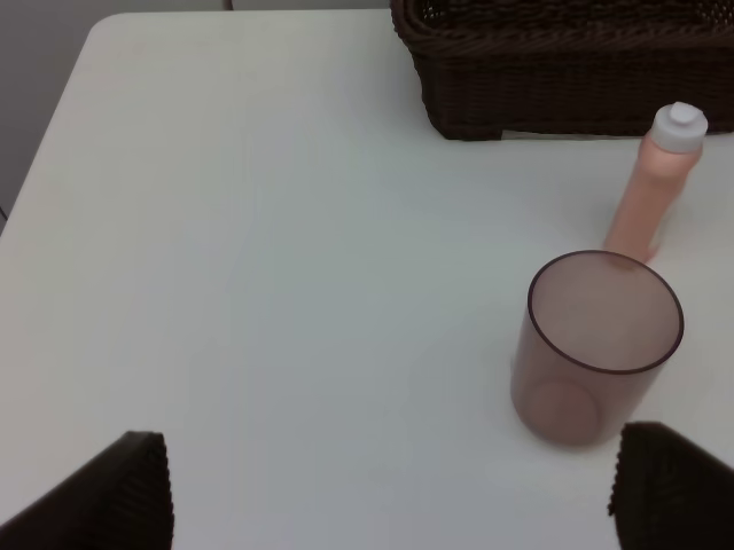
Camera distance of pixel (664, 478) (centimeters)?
10.1 centimeters
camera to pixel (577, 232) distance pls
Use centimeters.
48.4 centimeters
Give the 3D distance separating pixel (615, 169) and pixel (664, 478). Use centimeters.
45.8 centimeters
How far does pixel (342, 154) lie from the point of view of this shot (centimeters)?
54.5 centimeters
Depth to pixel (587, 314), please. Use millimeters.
378 millimeters
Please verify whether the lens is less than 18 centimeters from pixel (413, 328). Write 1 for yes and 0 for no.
0
